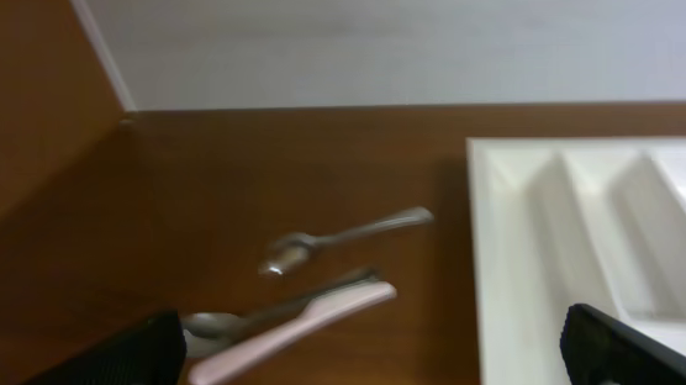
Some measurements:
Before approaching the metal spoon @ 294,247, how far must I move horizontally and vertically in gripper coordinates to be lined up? 8.3 centimetres left and 16.0 centimetres down
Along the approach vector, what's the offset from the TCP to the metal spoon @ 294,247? ~26.4 centimetres
